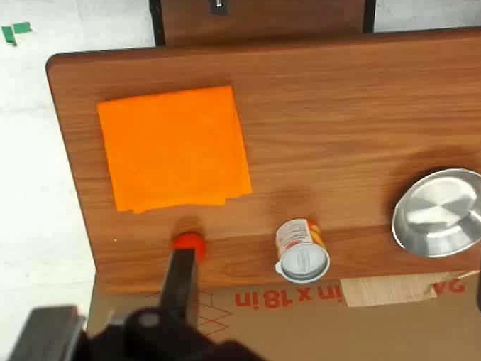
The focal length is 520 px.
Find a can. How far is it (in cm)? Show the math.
Position in the image: (303, 252)
Endpoints: (302, 283), (303, 218)
Size in pixels = √((303 - 302)² + (283 - 218)²) = 65 px
Physical size ≈ 8.2 cm
Depth = focal length · physical size / size in pixels = 520 · 8.2 / 65 = 65.6 cm
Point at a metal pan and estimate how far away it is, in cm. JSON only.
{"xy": [444, 213], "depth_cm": 66.1}
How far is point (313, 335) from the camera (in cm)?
67.8
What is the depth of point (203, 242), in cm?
68.9
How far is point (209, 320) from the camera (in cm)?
70.5
